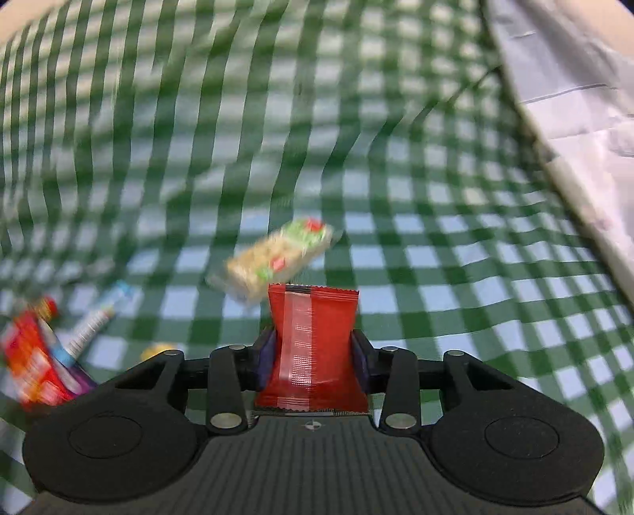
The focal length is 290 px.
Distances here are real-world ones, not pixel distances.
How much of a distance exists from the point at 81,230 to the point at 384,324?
1.279ft

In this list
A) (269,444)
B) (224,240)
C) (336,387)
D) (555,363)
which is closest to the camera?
(269,444)

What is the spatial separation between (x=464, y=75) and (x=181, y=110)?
427mm

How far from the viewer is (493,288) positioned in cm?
26.9

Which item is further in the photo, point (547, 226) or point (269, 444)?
point (547, 226)

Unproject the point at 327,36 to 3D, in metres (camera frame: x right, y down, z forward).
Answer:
(0.019, -0.314, 0.319)

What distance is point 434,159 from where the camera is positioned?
0.385m

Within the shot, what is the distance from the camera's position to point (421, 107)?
13.99 inches

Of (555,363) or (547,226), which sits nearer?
(555,363)

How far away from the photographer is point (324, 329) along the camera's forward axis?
0.135 metres

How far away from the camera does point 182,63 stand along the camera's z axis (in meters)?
0.293

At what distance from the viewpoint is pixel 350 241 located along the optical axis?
12.69 inches

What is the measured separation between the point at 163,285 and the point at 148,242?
0.214ft

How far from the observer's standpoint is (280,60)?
32.2cm

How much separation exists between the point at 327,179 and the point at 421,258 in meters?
0.148

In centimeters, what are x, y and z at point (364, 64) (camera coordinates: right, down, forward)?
(6.9, -27.6, 33.9)

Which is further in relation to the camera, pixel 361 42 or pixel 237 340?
pixel 361 42

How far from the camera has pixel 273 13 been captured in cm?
29.4

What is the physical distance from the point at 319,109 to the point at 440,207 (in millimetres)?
207

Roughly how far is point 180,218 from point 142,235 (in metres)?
0.050

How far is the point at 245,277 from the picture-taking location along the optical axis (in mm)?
245

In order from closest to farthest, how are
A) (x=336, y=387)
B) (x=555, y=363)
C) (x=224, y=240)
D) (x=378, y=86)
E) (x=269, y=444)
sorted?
(x=269, y=444) → (x=336, y=387) → (x=555, y=363) → (x=224, y=240) → (x=378, y=86)

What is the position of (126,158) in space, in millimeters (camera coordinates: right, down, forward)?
(-250, -142, 321)
